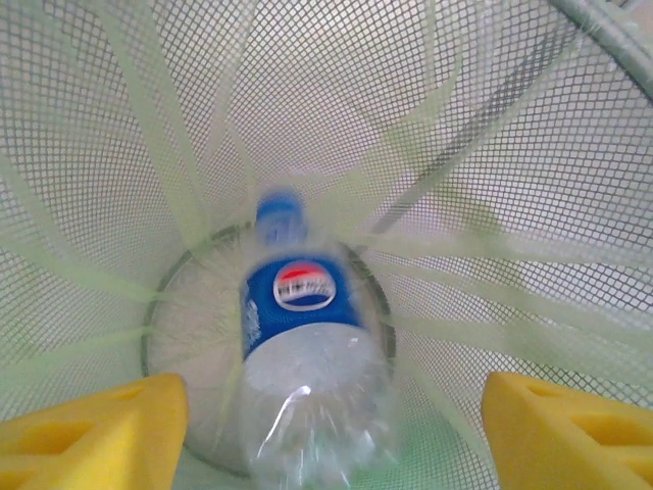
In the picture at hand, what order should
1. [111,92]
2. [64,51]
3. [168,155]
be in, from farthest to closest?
1. [168,155]
2. [111,92]
3. [64,51]

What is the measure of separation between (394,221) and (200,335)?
18.3cm

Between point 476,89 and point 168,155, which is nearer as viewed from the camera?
point 476,89

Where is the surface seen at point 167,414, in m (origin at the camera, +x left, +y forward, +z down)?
(0.034, 0.085, 0.036)

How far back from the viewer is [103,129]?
0.548 ft

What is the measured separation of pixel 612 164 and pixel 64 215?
0.226 m

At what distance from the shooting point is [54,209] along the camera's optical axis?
0.161 metres

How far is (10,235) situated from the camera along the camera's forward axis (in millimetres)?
141

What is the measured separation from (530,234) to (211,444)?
0.272m

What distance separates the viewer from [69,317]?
18.6 centimetres

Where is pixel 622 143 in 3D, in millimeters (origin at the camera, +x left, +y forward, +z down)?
(-115, 154, -39)

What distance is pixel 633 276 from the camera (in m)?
0.156

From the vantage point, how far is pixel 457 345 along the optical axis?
26.4cm

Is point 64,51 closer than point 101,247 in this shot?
Yes

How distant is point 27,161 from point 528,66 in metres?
0.198

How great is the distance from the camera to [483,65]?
0.583ft

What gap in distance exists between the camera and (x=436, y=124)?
0.214 metres

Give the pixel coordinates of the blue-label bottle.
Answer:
[306, 347]
